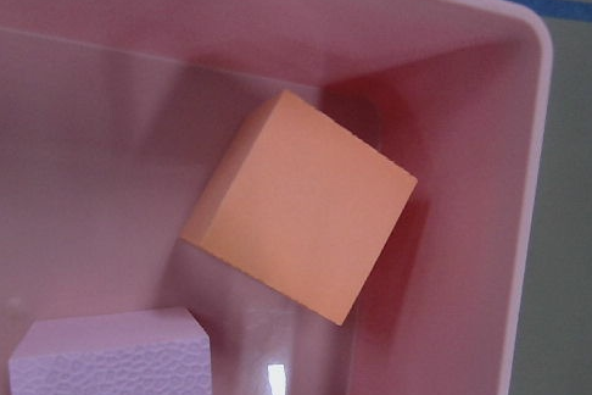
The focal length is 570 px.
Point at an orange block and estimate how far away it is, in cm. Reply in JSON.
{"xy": [300, 206], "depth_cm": 20.0}
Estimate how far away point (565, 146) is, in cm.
30.5
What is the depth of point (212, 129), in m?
0.248
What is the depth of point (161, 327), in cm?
20.9
